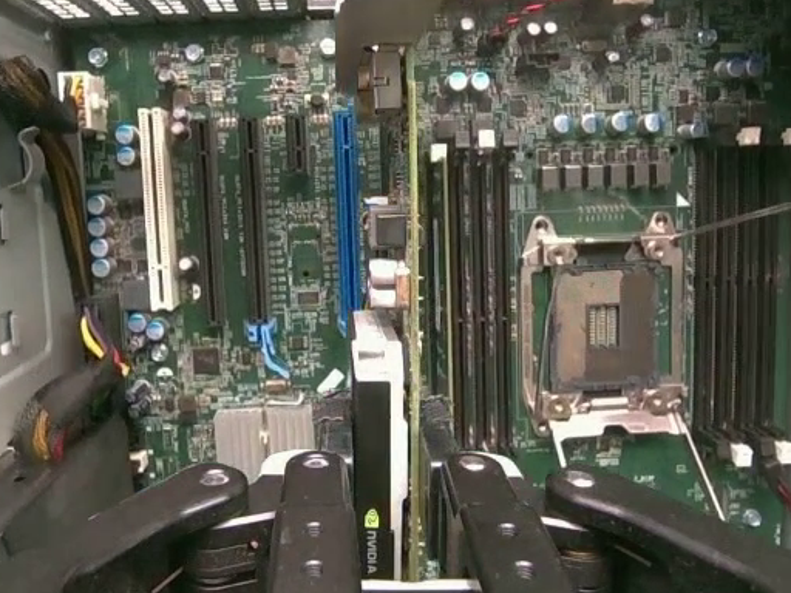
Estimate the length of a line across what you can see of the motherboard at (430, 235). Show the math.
Physical size ≈ 31.1 cm
Endpoints: (90, 222), (782, 250)
Apparent size = sqrt((782 - 90)^2 + (250 - 222)^2) = 693 px
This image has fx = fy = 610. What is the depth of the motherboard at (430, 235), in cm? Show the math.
Distance = focal length * physical size / apparent size = 610 * 31.1 / 693 = 27.4 cm
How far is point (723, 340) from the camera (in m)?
0.278
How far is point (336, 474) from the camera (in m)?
0.105
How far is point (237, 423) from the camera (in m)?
0.274
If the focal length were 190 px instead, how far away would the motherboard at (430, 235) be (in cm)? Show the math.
Distance = focal length * physical size / apparent size = 190 * 31.1 / 693 = 8.5 cm
